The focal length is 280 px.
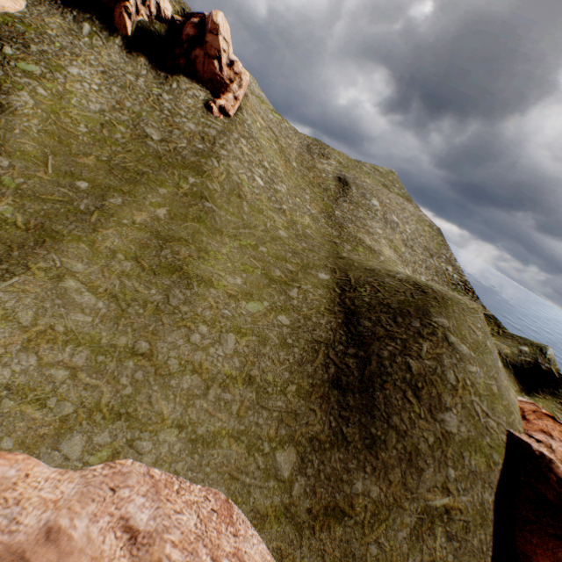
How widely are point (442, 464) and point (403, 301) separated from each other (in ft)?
36.7

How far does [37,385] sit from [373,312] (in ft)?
68.7

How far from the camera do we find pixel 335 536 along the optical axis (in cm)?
1412

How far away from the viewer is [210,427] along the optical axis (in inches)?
600

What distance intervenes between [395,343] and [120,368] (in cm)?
1758

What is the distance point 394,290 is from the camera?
24.3 metres

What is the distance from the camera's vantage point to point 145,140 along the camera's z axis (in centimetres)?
2767

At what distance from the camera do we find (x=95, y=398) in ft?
44.6

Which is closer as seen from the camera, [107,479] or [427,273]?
[107,479]

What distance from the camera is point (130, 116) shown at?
28844mm

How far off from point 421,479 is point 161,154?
32.8 m

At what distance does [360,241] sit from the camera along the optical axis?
35.7m

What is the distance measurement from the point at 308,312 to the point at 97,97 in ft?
96.5

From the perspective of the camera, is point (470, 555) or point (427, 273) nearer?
point (470, 555)

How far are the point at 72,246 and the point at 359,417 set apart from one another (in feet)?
68.1

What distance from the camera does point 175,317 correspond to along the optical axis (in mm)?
17797

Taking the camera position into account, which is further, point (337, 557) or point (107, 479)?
point (337, 557)

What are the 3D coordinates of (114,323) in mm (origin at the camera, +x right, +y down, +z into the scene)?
(-9531, 2439, 16094)

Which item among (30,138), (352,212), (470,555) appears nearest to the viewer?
(470,555)

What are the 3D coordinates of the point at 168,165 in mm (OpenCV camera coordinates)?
(-10692, -10941, 26625)

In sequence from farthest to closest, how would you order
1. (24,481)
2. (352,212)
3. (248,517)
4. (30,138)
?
(352,212) > (30,138) > (248,517) > (24,481)

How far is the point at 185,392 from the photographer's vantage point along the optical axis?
15641 millimetres

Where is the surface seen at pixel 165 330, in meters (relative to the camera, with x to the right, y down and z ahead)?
(-7.01, 3.01, 17.06)
